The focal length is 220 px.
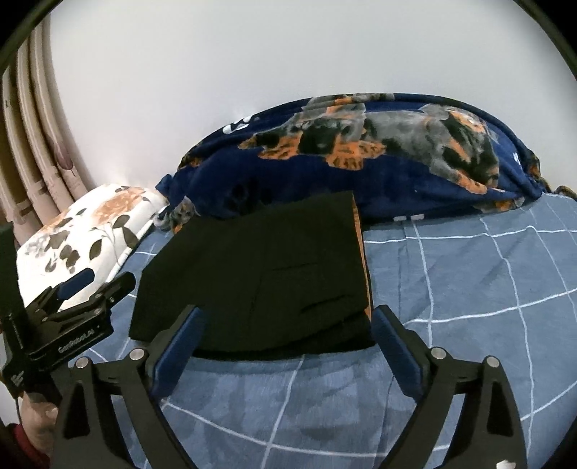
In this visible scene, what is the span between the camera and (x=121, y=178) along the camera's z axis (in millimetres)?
570

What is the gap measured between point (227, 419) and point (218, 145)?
427mm

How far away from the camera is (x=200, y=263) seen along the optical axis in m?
0.270

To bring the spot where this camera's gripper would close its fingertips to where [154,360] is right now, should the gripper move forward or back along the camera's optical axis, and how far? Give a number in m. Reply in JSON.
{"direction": "back", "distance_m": 0.065}

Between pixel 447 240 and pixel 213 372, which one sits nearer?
pixel 213 372

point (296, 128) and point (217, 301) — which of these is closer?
point (217, 301)

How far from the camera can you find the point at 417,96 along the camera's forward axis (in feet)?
0.884

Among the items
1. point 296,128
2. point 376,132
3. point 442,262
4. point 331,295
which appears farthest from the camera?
point 296,128

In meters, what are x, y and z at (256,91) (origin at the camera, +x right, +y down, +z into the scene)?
(-0.061, -0.302, 0.359)

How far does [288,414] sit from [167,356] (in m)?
0.130

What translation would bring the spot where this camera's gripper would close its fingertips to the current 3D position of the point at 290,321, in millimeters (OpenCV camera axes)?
(2, 30, 55)

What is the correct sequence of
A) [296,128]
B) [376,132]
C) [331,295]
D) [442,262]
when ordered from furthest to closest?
[296,128] → [376,132] → [442,262] → [331,295]

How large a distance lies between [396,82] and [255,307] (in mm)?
426

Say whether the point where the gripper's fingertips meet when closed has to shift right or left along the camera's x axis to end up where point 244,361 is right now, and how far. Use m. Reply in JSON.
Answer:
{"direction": "left", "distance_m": 0.043}

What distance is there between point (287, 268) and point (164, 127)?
495 millimetres

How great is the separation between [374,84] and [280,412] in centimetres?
48.3

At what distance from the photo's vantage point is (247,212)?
0.319 meters

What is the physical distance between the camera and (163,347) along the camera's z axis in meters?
0.072

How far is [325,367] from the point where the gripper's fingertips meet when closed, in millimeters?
88

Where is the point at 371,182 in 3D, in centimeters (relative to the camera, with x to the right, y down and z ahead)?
(10.3, -7.6, 25.0)

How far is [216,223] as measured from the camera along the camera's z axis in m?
0.328

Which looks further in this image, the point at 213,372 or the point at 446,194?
the point at 446,194

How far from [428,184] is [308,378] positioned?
255mm

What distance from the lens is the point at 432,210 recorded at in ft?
0.826

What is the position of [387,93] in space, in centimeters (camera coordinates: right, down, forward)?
(17.1, -25.8, 28.7)

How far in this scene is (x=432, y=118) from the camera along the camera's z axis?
0.755 ft

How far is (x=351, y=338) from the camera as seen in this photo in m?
0.162
